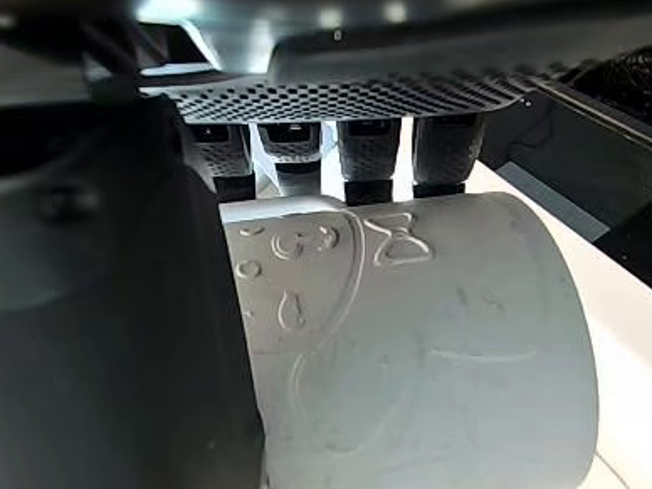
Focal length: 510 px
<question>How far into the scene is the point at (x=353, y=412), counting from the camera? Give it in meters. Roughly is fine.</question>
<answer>Approximately 0.09 m.</answer>
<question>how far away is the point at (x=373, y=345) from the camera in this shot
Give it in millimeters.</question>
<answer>Looks like 94 mm.</answer>
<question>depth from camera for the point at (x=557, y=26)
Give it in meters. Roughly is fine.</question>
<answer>Roughly 0.05 m from the viewpoint.</answer>
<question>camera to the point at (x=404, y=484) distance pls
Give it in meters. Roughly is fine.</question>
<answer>The depth is 0.09 m.</answer>
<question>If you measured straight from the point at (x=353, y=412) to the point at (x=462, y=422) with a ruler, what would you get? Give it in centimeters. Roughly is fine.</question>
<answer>I get 2 cm.</answer>
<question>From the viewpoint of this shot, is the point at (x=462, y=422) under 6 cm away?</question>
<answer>no</answer>
